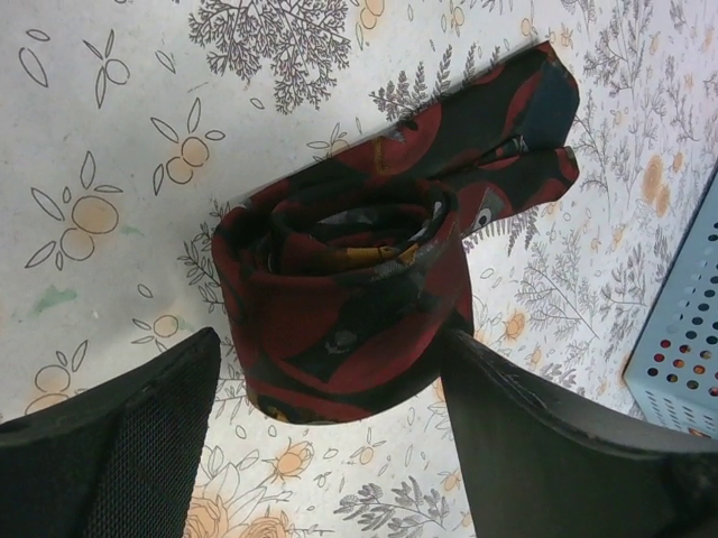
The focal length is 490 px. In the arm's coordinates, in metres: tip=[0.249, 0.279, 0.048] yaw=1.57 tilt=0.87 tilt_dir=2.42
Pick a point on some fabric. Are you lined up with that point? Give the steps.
Fabric: at (377, 229)
Where the gripper would land if lowered vertically: (328, 334)
Offset right in the picture ≈ 0.036 m
Offset up in the picture ≈ 0.026 m
Picture right, in the arm's axes = (cos(yaw), sin(yaw)) = (cos(1.57), sin(1.57)) = (0.001, 1.000)
Picture up, in the arm's axes = (-sin(yaw), cos(yaw)) = (-1.000, 0.001)
Move = offset right · picture right + offset up · picture up = 0.036 · (0.001, 1.000) + 0.026 · (-1.000, 0.001) = (-0.026, 0.036) m
Goal = tip + move = (0.249, 0.279) + (-0.026, 0.036) = (0.223, 0.315) m
Distance to move = √((-0.026)² + 0.036²) = 0.044 m
Lined up (within 0.02 m)? 0.044 ≥ 0.02, so no
